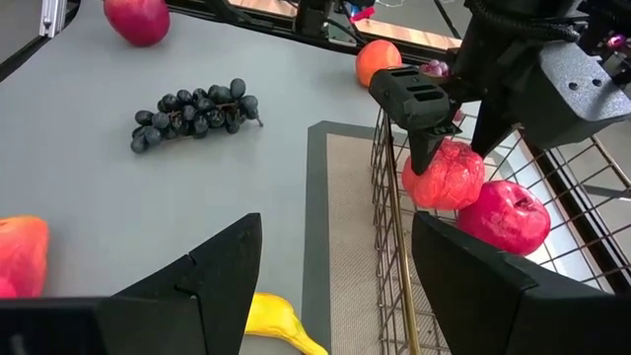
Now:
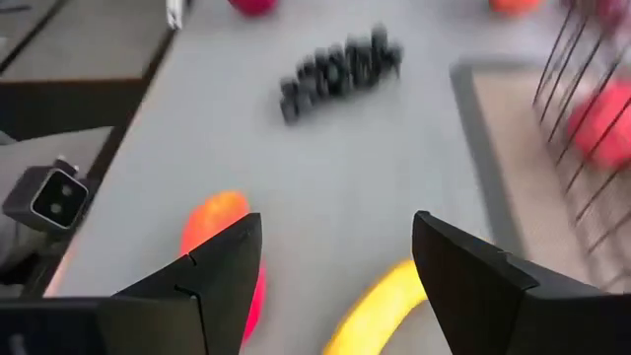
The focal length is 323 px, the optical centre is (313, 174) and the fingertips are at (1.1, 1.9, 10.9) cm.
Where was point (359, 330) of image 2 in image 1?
out of view
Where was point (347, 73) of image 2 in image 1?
[203, 114]
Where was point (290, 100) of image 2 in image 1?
[142, 130]
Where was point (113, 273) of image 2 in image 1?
out of view
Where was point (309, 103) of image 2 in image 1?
[157, 136]
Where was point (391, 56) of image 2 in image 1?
[244, 106]
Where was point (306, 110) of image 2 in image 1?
[155, 144]
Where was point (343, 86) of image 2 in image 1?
[196, 125]
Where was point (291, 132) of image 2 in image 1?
[133, 164]
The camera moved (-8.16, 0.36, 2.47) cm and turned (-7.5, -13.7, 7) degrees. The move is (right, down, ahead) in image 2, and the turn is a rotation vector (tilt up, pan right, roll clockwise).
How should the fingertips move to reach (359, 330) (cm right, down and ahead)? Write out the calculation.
Same point in image 1: out of view, so can't triangulate
Depth ≈ 20.7 cm
Right of the camera = (x - centre x) × depth / focal length = (359 - 313) × 20.7 / 323 = 2.9 cm
Down from the camera = (y - centre y) × depth / focal length = (330 - 174) × 20.7 / 323 = 10.0 cm
Offset = (right, down, depth) - fingertips = (2.9, 10.0, 20.7) - (1.1, 1.9, 10.9) = (1.8, 8.1, 9.8) cm
Between the fingers? no
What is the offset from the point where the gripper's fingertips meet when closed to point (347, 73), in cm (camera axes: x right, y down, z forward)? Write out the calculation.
Same point in image 1: (203, 114)
Lens distortion: small
Without the rotation = (203, 114) rotated by (7.5, 13.7, -7) degrees = (273, 82)
Disparity in x = 273 - 347 = -74 px
Pixels from centre = 273 - 313 = -40 px
Depth = (focal length × move right - pixels from centre × move ahead) / disparity = (323 × (-8.16) - (-40) × 2.47) / (-74) = (-2635.68 - (-98.8)) / (-74) = -2536.88 / (-74) = 34.3 cm
Right of the camera = (x - centre x) × depth / focal length = (347 - 313) × 34.3 / 323 = 3.6 cm
Down from the camera = (y - centre y) × depth / focal length = (73 - 174) × 34.3 / 323 = -10.7 cm
Offset = (right, down, depth) - fingertips = (3.6, -10.7, 34.3) - (1.1, 1.9, 10.9) = (2.5, -12.6, 23.4) cm
Between the fingers? no
